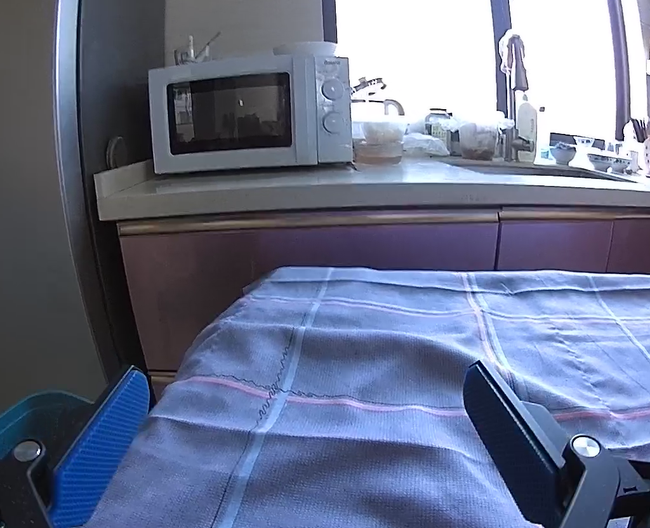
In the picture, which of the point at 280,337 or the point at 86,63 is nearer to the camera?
the point at 280,337

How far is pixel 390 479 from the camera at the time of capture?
0.188 m

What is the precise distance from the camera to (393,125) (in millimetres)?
925

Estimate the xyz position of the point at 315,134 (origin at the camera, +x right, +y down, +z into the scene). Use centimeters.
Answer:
(-1.8, -27.8, 80.7)

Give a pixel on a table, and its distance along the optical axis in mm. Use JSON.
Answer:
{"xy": [365, 481], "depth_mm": 189}

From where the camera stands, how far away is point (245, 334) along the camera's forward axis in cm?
32.8

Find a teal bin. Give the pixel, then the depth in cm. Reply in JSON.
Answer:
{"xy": [9, 430], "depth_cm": 26.8}

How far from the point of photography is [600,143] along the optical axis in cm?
132.7

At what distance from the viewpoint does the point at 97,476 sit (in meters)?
0.071

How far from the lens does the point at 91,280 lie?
24.23 inches

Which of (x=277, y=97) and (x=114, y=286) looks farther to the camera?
(x=277, y=97)

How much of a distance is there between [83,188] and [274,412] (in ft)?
1.877

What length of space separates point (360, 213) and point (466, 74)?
0.951 metres

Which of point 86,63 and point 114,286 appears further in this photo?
point 114,286

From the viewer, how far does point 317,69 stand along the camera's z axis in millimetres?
770

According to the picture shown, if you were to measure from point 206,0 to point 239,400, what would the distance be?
1.217m

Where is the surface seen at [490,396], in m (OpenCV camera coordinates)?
(0.045, 0.035, 0.094)

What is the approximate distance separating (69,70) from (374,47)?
3.308 feet

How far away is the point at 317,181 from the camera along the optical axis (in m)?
0.688
